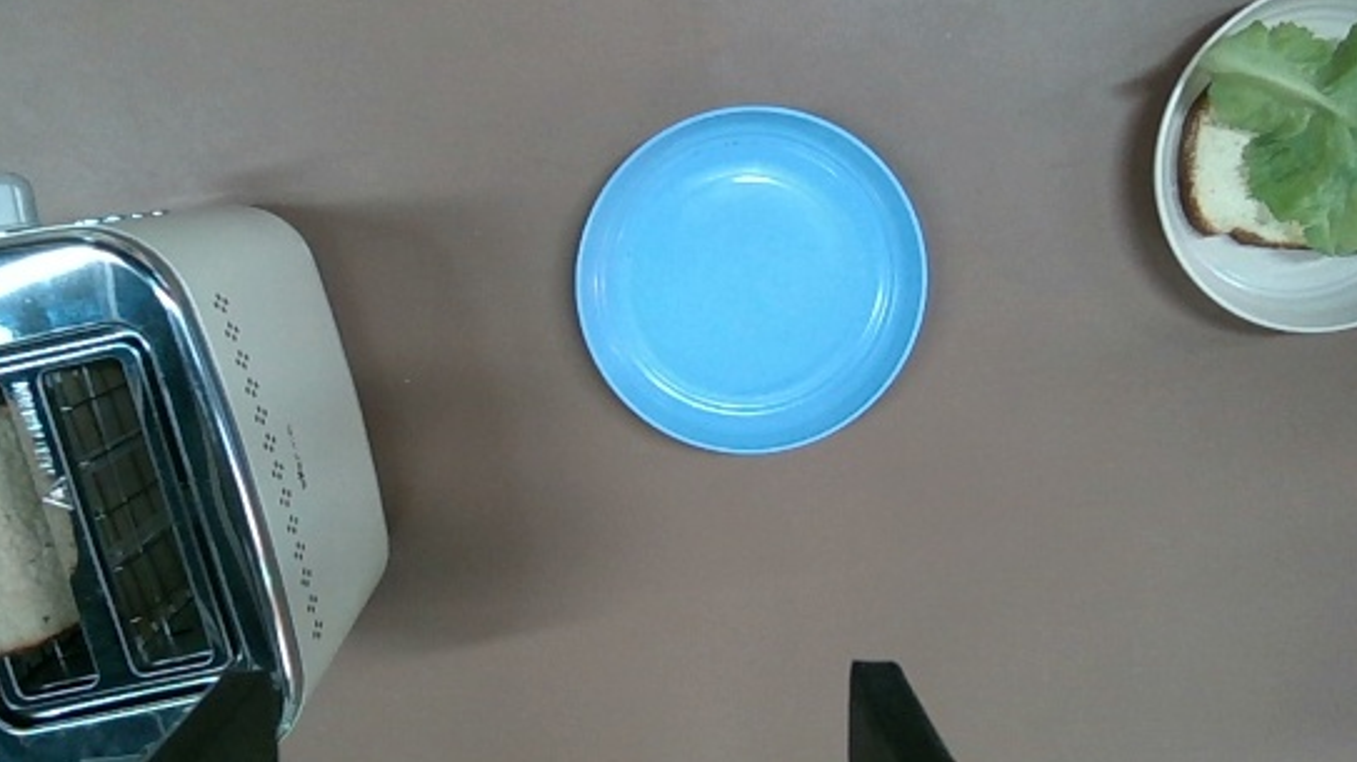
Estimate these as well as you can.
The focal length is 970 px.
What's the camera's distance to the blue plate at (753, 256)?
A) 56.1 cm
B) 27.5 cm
A
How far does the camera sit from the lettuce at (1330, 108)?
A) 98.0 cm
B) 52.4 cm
B
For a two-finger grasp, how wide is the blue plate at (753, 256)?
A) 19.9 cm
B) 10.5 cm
A
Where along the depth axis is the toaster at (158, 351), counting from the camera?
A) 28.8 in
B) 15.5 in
B
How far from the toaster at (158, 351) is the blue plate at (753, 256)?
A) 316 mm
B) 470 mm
A
